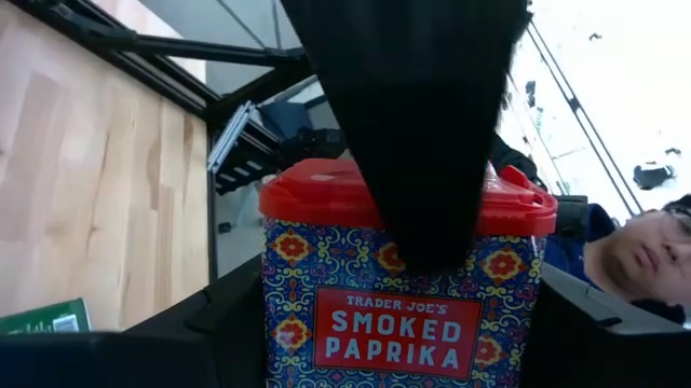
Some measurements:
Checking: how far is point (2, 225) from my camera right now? Its depth is about 347 mm.
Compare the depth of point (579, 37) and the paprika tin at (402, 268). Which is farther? I think point (579, 37).
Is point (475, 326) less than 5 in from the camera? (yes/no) Yes.
